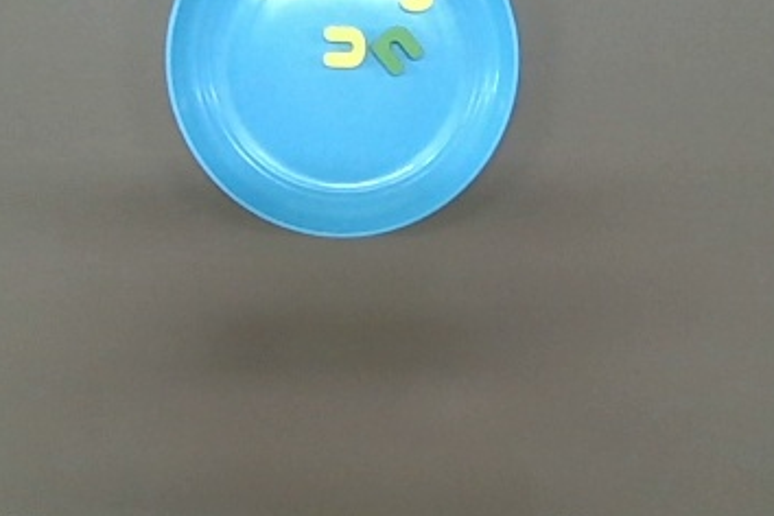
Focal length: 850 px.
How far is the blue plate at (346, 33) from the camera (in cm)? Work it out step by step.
Real size ≈ 19.6 cm
Edge pixels: (167, 59), (517, 59)
Size in the image = 517 − 167 = 350 px
Depth = focal length × real size ÷ size in the image = 850 × 19.6 ÷ 350 = 47.6 cm
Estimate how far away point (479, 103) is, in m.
0.490
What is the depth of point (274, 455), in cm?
55.4
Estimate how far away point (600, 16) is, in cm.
49.0
